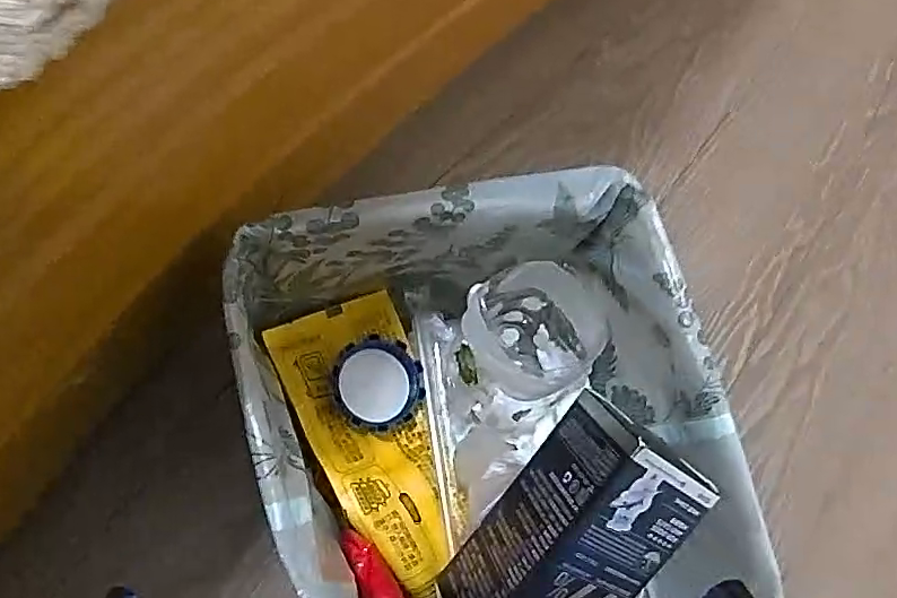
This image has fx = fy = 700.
The distance between the camera and the bin comes out to 0.285 m.
The estimated depth of the yellow packet from the camera is 0.347 m.
The physical width of the blue-rimmed cap comes out to 0.044 m.
The blue-rimmed cap has a depth from the camera of 0.348 m.
